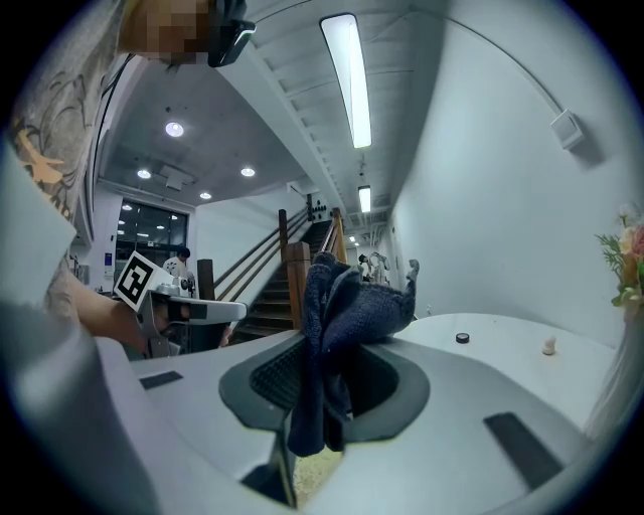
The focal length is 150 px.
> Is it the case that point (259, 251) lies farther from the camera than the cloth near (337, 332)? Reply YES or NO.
YES
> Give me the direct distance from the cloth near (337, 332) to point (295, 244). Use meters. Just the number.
1.168
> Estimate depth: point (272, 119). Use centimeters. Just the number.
103.4
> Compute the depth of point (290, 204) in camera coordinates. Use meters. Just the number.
4.151
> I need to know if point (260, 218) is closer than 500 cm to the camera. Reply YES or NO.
YES
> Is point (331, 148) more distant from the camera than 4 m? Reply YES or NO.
NO
